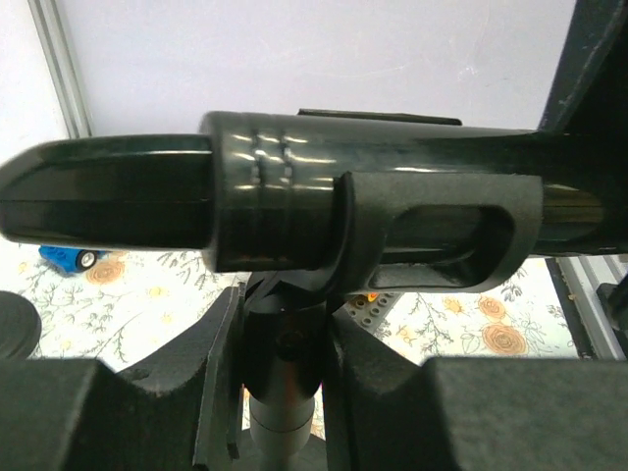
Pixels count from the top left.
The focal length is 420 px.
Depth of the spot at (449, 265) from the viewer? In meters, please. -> The depth is 0.09 meters.
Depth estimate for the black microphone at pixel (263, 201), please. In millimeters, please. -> The black microphone at pixel (263, 201) sits about 73 millimeters away.
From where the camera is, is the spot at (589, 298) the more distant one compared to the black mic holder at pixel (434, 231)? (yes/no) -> Yes.
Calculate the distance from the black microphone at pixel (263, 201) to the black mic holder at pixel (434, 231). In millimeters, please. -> They're about 35 millimeters apart.
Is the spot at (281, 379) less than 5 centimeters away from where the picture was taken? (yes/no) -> No.
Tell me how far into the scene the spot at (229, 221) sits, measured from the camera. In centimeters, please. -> About 7 centimeters.
